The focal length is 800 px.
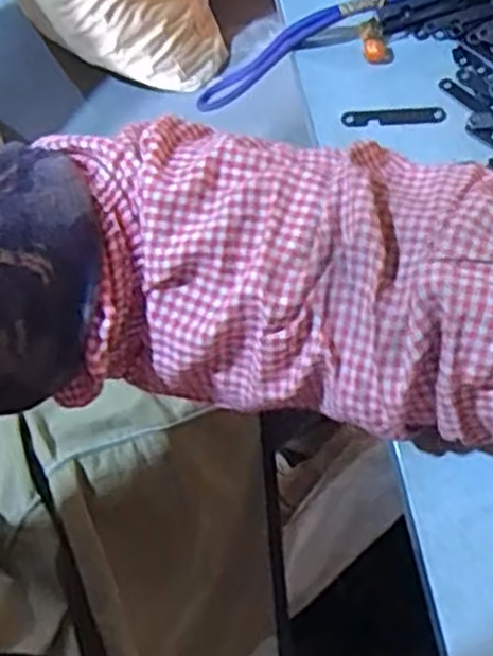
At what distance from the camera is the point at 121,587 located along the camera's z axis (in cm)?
51.0

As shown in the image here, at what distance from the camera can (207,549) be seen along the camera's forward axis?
535mm

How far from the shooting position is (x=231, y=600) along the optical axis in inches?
21.66

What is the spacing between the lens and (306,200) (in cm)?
30.5

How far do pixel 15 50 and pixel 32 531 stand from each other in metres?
1.230

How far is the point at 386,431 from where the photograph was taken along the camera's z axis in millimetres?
310

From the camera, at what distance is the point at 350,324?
0.300 m

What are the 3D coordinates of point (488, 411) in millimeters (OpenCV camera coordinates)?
(88, 30, 291)

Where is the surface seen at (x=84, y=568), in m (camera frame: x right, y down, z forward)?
(-0.092, 0.137, 0.504)

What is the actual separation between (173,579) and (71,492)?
8.4 centimetres

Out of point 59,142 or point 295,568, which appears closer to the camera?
point 59,142

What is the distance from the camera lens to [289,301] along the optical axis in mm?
295

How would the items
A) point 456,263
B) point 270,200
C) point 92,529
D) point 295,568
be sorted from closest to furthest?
point 456,263
point 270,200
point 92,529
point 295,568

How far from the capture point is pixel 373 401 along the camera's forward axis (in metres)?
0.301

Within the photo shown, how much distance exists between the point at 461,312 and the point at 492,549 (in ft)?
0.385

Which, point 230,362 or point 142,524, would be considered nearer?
point 230,362

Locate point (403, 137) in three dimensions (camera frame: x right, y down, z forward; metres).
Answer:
(0.079, -0.096, 0.391)

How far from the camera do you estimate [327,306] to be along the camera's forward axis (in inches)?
11.73

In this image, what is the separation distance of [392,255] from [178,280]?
0.083 m

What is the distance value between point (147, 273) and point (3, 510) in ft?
0.880

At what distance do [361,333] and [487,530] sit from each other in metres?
0.102

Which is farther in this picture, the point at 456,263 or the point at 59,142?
the point at 59,142

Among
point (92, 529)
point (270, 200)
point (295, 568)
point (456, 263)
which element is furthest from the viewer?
point (295, 568)
